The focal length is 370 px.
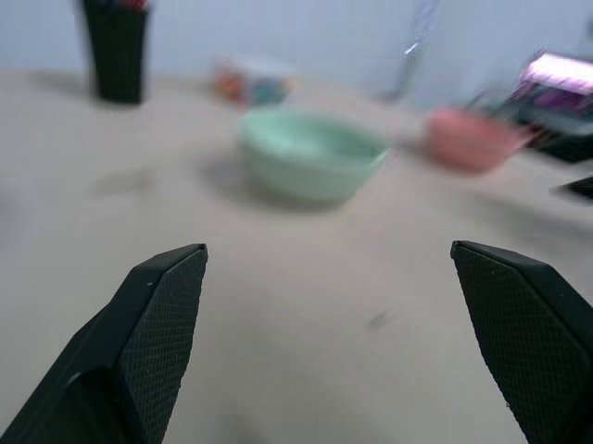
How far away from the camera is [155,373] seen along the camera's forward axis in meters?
0.066

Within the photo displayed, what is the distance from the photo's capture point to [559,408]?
0.203ft

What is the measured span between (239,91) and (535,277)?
1.907ft

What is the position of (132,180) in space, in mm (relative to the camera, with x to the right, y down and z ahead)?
(-148, -38, 331)

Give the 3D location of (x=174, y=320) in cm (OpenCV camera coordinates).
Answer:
(-2.5, 2.0, 7.7)

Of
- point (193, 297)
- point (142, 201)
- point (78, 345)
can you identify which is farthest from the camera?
point (142, 201)

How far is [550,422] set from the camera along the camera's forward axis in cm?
6.4

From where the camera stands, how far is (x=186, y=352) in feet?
0.275

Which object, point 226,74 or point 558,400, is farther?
point 226,74

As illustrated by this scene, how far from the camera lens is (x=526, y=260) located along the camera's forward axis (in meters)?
0.079

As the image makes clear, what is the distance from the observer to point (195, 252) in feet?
0.317

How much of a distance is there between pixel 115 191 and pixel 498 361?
31.1 centimetres

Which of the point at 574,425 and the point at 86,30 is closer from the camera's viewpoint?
the point at 574,425

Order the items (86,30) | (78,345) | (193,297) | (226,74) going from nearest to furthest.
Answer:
(78,345), (193,297), (86,30), (226,74)

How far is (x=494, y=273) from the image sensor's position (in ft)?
0.270

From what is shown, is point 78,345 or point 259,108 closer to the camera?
point 78,345

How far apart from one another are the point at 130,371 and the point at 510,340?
0.073 m

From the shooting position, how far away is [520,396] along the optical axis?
0.072 meters

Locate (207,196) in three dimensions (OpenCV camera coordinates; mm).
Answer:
(-80, -24, 329)

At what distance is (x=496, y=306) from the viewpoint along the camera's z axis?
0.082m

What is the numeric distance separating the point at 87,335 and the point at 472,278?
0.085m
